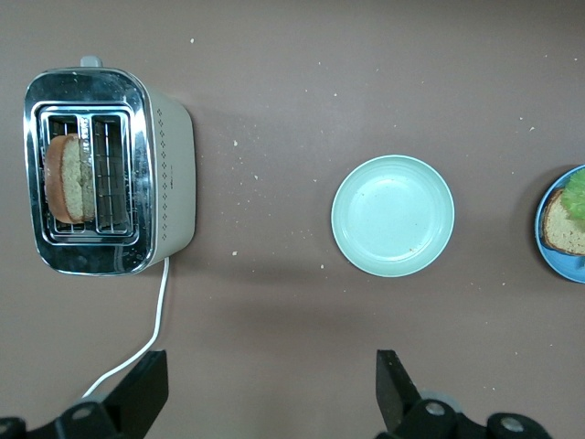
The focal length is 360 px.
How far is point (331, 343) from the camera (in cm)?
62.0
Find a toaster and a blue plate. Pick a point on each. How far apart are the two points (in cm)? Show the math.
Toaster: at (134, 133), depth ≈ 40.9 cm
Blue plate: at (393, 212), depth ≈ 58.2 cm
Offset across the image ≈ 35.8 cm
Depth offset = 58.2 − 40.9 = 17.3 cm
Distance = √(offset across the image² + depth offset²) = √(35.8² + 17.3²) = 39.8 cm
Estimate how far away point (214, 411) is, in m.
0.642
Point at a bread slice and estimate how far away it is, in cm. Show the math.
Position in the image: (68, 171)
Edge pixels: (65, 136), (71, 223)
Size in the image = √((71 − 65)² + (223 − 136)²) = 87 px
Physical size ≈ 9.8 cm
Distance from the camera = focal length × physical size / size in the image = 360 × 9.8 / 87 = 40.6 cm
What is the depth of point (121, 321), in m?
0.627
